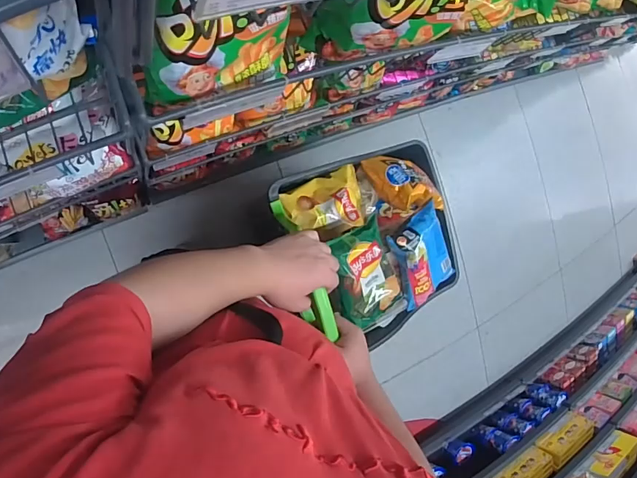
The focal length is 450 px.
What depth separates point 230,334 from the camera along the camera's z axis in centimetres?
43.4

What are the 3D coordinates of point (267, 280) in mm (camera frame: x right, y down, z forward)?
(-58, 47, 512)

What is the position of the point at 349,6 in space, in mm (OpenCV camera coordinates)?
(38, -234, 415)

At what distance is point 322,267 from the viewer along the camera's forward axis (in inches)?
22.41

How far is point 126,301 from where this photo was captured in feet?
1.113

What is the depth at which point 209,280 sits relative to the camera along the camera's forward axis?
1.483 feet

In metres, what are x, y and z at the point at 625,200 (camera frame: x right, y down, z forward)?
(1.817, -0.195, 2.180)

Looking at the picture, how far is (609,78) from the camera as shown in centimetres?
206.0

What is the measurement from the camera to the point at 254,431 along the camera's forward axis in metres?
0.258

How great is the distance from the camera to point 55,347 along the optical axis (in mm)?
257

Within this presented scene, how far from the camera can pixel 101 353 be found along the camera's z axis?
27.3cm

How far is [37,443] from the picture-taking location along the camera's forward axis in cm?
17.8
